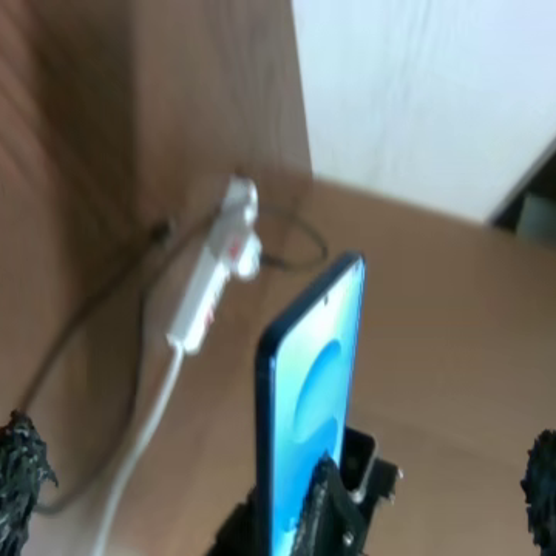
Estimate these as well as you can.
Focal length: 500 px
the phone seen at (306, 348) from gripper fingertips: 8.7 centimetres
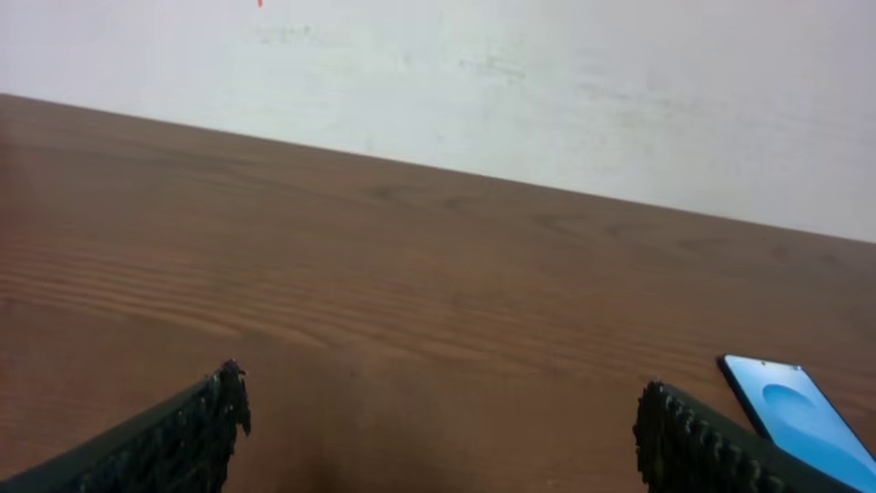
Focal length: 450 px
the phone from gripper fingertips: 36.5 centimetres
